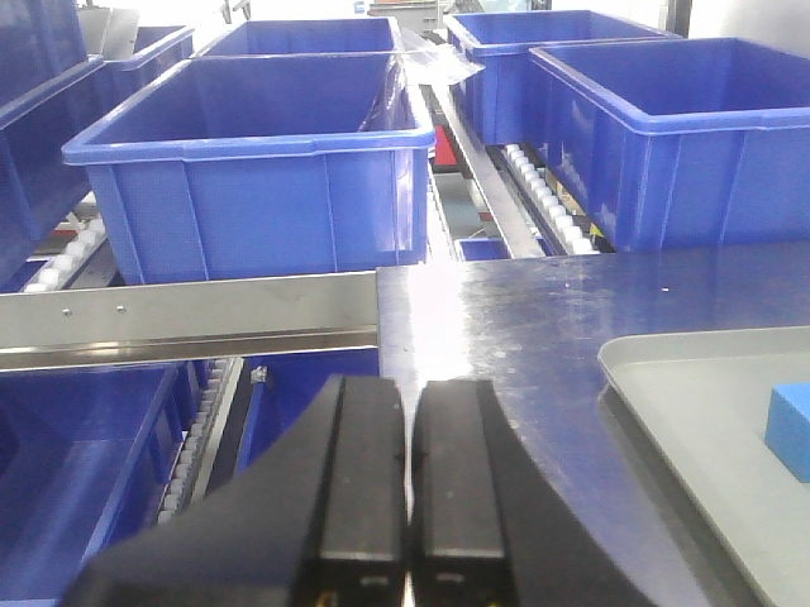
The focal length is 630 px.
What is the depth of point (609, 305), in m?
0.529
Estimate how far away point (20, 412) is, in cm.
123.7
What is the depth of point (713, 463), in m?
0.328
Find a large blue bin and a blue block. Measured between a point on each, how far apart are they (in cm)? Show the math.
Large blue bin: pixel (676, 139), depth ~ 60.4 cm
Blue block: pixel (789, 416), depth ~ 31.4 cm
Offset in the image plane ~ 21.5 cm
Depth offset = 60.4 - 31.4 = 29.0 cm
Straight-line distance = sqrt(offset in the image plane**2 + depth offset**2) = sqrt(21.5**2 + 29.0**2) = 36.1 cm
